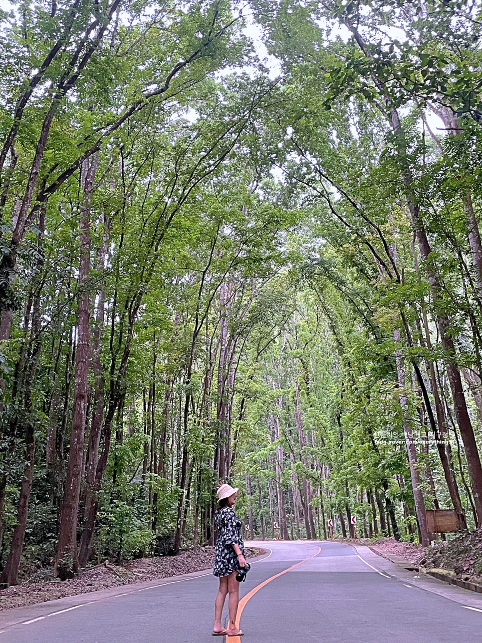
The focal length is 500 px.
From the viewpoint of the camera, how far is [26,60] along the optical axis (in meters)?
8.60

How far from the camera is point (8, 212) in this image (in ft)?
39.3

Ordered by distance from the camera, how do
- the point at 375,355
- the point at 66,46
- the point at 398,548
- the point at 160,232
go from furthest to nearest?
the point at 398,548 > the point at 375,355 > the point at 160,232 > the point at 66,46

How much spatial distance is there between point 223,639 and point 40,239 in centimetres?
689

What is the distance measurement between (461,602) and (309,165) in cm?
1187

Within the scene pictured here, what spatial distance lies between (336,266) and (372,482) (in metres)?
10.7

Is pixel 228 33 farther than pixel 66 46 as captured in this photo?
Yes

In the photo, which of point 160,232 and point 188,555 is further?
point 188,555

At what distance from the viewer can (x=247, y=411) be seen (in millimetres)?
39500

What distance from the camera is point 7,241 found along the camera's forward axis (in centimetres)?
738

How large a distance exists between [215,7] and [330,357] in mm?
30332

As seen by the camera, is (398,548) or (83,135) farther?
(398,548)

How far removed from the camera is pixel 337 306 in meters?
25.7

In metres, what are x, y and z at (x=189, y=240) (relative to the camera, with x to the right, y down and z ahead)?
(-1.68, -2.62, 16.38)

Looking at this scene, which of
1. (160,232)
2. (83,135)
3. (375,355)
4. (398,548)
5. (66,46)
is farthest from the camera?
(398,548)

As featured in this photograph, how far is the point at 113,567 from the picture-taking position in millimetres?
12914

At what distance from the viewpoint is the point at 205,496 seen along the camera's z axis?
21.0 meters

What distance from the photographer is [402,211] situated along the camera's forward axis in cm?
1627

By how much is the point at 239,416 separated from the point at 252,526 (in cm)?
3927

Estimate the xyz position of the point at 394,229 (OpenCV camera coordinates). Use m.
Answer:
(5.21, -3.10, 17.06)

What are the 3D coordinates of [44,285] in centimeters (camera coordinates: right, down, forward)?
(-448, -81, 1152)

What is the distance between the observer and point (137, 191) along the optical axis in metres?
16.7

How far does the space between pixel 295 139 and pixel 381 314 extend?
6231mm
